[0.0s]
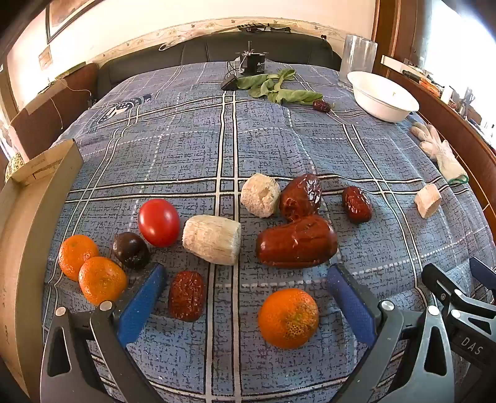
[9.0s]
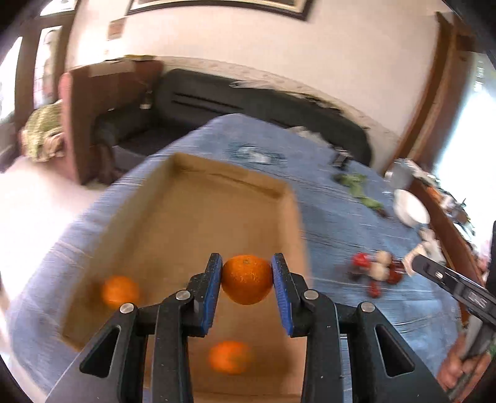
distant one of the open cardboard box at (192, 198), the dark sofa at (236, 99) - the dark sofa
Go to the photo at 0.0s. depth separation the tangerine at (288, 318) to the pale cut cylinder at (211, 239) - 3 cm
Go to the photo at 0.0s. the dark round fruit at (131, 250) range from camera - 10 cm
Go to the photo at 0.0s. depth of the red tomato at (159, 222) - 10 cm
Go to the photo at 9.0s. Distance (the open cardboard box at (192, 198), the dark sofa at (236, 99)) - 123 cm
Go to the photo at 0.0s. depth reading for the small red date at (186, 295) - 9 cm
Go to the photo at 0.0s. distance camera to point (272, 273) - 11 cm
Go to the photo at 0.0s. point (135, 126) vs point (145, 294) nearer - point (145, 294)
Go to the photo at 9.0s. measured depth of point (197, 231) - 23 cm
